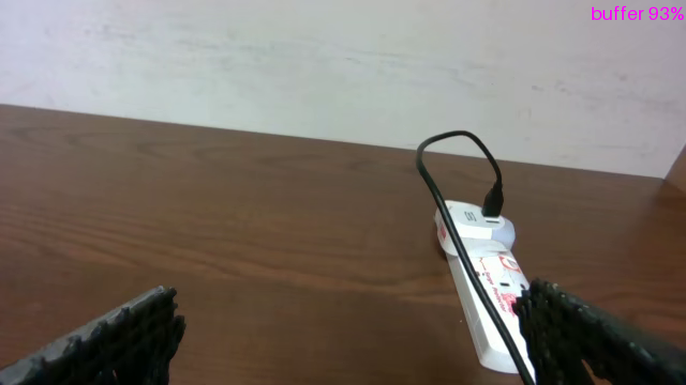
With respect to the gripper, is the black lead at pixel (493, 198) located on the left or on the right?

right

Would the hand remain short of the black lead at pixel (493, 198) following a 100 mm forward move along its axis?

yes

